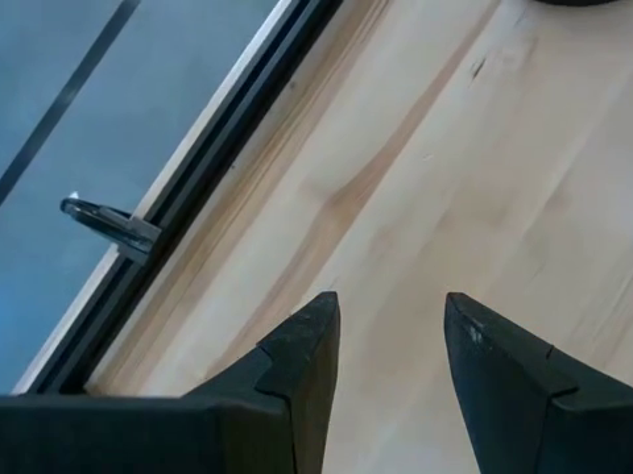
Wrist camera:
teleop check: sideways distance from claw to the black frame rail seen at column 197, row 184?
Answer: 0.115 metres to the left
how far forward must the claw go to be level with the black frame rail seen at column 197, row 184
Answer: 0.176 metres
